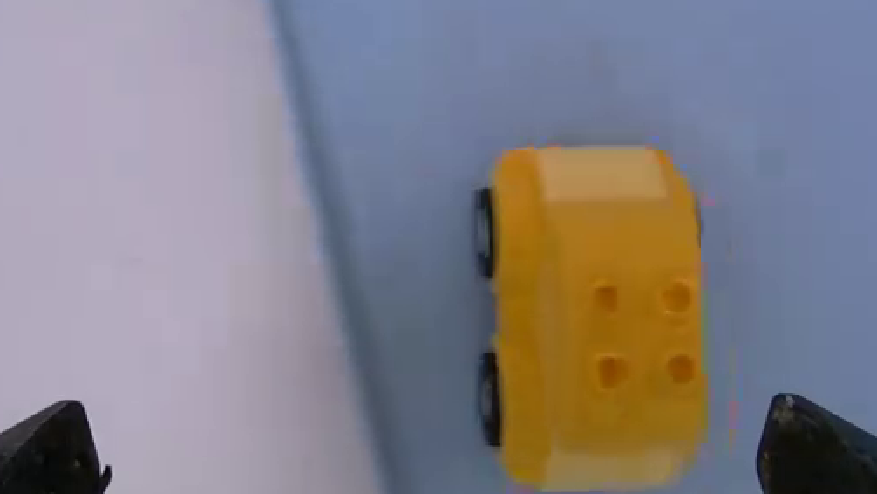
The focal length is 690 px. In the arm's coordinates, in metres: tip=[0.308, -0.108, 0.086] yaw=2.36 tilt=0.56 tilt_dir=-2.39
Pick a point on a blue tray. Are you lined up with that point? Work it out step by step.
Blue tray: at (841, 21)
Where the gripper would land: (421, 338)
Offset right in the image ≈ 0.146 m
Offset up in the image ≈ 0.104 m
Image right, in the arm's axes = (cos(yaw), sin(yaw)) = (cos(2.36), sin(2.36)) = (-0.710, 0.704)
Image up, in the arm's axes = (-sin(yaw), cos(yaw)) = (-0.704, -0.710)
Move = offset right × image right + offset up × image up = 0.146 × (-0.710, 0.704) + 0.104 × (-0.704, -0.710) = (-0.177, 0.029) m
Target = tip + move = (0.308, -0.108) + (-0.177, 0.029) = (0.131, -0.079) m
Distance to move = √((-0.177)² + 0.029²) = 0.179 m
Lined up (within 0.02 m)? 0.179 ≥ 0.02, so no
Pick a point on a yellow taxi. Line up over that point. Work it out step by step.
Yellow taxi: at (619, 337)
Where the gripper would land: (421, 338)
Offset right in the image ≈ 0.047 m
Offset up in the image ≈ 0.005 m
Image right, in the arm's axes = (cos(yaw), sin(yaw)) = (cos(2.36), sin(2.36)) = (-0.710, 0.704)
Image up, in the arm's axes = (-sin(yaw), cos(yaw)) = (-0.704, -0.710)
Move = offset right × image right + offset up × image up = 0.047 × (-0.710, 0.704) + 0.005 × (-0.704, -0.710) = (-0.037, 0.030) m
Target = tip + move = (0.308, -0.108) + (-0.037, 0.030) = (0.271, -0.078) m
Distance to move = √((-0.037)² + 0.030²) = 0.048 m
Lined up already (within 0.02 m)? 0.048 ≥ 0.02, so no
